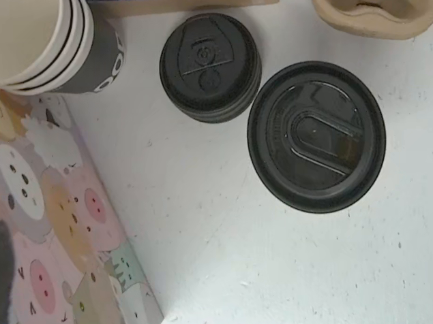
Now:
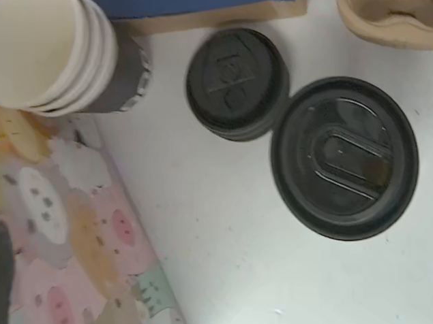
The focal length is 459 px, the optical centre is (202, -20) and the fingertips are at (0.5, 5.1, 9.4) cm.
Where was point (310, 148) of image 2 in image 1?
[286, 127]
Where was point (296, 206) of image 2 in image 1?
[271, 181]
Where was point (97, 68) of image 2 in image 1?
[75, 48]
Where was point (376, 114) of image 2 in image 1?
[349, 96]
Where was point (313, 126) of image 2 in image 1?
[289, 107]
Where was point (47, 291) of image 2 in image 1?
[29, 264]
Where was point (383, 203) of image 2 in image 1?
[353, 178]
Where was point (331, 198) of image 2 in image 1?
[304, 174]
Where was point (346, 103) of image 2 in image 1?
[321, 86]
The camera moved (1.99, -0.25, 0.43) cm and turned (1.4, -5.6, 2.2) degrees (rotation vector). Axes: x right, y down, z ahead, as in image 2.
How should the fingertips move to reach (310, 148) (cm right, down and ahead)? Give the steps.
Match in image 1: (286, 127)
Lens distortion: small
Without the rotation = (286, 127) rotated by (-1.4, 5.6, -2.2) degrees = (340, 139)
Parallax in x = 340 - 310 = 30 px
Pixels from centre = 340 - 202 = 138 px
Depth = (focal length × move right - pixels from centre × move ahead) / parallax = (459 × 1.99 - 138 × 0.43) / 30 = (913.41 - 59.34) / 30 = 854.07 / 30 = 28.5 cm
Right of the camera ≈ 6.7 cm
Down from the camera ≈ 9.7 cm
From the fingertips = (right, down, depth) - fingertips = (6.7, 9.7, 28.5) - (0.5, 5.1, 9.4) = (6.2, 4.6, 19.1) cm
Would closing now pinch that exact spot? no
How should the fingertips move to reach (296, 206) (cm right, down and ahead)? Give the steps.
Match in image 1: (271, 181)
Lens distortion: small
Without the rotation = (271, 181) rotated by (-1.4, 5.6, -2.2) degrees = (327, 195)
Parallax in x = 327 - 296 = 31 px
Pixels from centre = 327 - 202 = 125 px
Depth = (focal length × move right - pixels from centre × move ahead) / parallax = (459 × 1.99 - 125 × 0.43) / 31 = (913.41 - 53.75) / 31 = 859.66 / 31 = 27.7 cm
Right of the camera ≈ 5.7 cm
Down from the camera ≈ 12.7 cm
From the fingertips = (right, down, depth) - fingertips = (5.7, 12.7, 27.7) - (0.5, 5.1, 9.4) = (5.2, 7.6, 18.3) cm
Would closing now pinch that exact spot? no
